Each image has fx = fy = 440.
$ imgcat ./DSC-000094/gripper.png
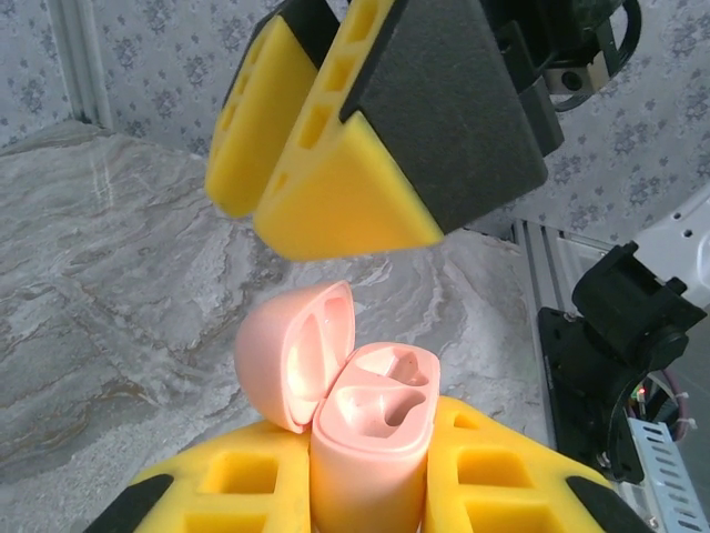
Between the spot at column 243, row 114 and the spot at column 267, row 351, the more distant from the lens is the spot at column 243, row 114.
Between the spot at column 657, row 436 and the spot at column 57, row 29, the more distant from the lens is the spot at column 57, row 29.
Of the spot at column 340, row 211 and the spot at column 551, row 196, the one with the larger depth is the spot at column 551, row 196.
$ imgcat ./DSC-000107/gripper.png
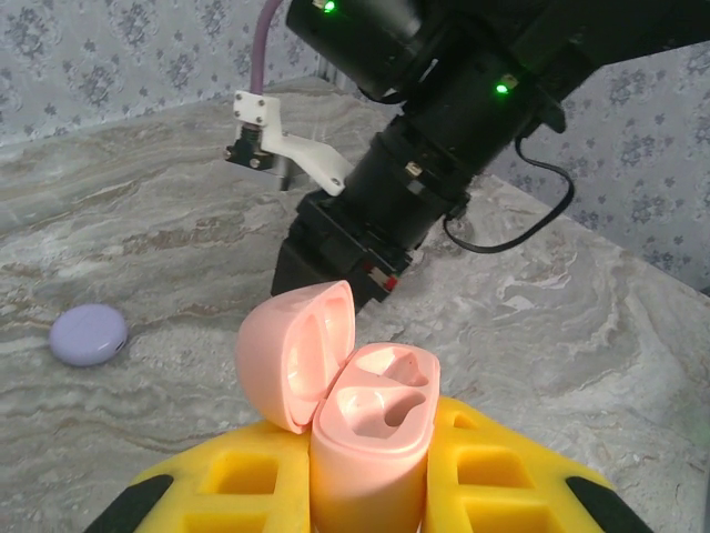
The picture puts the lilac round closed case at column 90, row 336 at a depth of 30.9 centimetres.
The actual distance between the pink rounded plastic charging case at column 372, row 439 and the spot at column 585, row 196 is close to 70.5 centimetres.
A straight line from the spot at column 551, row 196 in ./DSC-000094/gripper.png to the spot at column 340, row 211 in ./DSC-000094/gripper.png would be 65.3 centimetres long.
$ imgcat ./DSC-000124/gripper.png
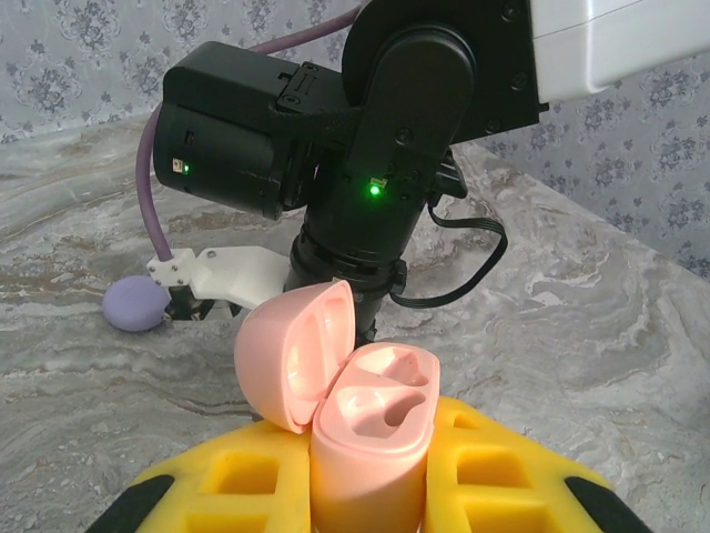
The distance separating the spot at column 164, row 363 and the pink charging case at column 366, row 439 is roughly 29.8 centimetres.
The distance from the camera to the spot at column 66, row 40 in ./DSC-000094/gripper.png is 65.1 centimetres.
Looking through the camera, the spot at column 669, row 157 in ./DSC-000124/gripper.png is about 59.7 centimetres away.
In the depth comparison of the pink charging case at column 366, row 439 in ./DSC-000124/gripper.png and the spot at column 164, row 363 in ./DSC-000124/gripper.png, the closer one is the pink charging case at column 366, row 439 in ./DSC-000124/gripper.png.
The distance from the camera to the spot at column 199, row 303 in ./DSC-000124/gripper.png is 25.5 centimetres.
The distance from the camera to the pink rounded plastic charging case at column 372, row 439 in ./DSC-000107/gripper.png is 6.9 centimetres.
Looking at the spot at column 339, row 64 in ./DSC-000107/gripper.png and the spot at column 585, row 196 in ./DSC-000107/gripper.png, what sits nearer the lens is the spot at column 339, row 64 in ./DSC-000107/gripper.png.
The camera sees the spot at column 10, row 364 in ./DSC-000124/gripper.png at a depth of 29.9 centimetres.
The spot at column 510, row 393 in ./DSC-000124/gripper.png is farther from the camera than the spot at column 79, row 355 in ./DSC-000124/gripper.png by 5.7 centimetres.
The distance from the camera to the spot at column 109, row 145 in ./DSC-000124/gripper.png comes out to 49.4 centimetres.
